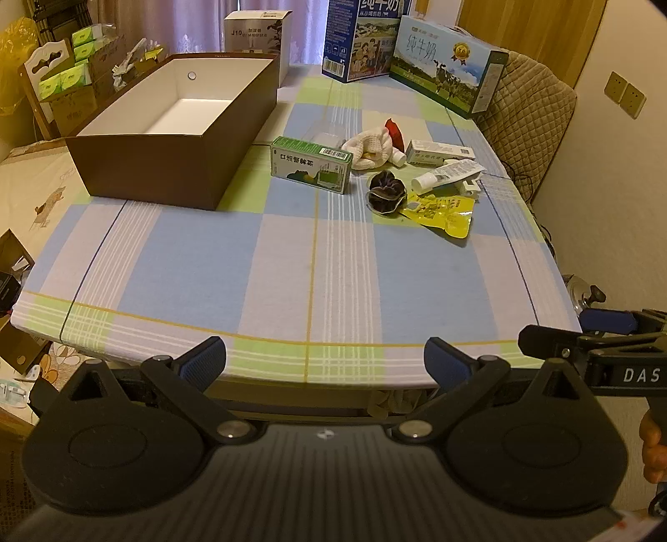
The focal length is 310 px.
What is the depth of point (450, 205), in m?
0.412
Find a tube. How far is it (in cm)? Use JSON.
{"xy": [448, 173], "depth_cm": 44.8}
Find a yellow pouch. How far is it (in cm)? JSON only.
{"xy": [442, 211], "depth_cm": 40.7}
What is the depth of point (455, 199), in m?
0.420
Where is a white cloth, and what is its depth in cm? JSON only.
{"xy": [371, 148], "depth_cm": 45.1}
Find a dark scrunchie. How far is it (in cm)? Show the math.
Pixel: (386, 192)
Edge pixels: (371, 210), (398, 179)
Size in pixels = √((398 − 371)² + (210 − 179)²) = 41 px
Real size ≈ 5.7 cm
Depth = focal length × real size / size in pixels = 310 × 5.7 / 41 = 43.1 cm
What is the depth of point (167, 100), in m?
0.558
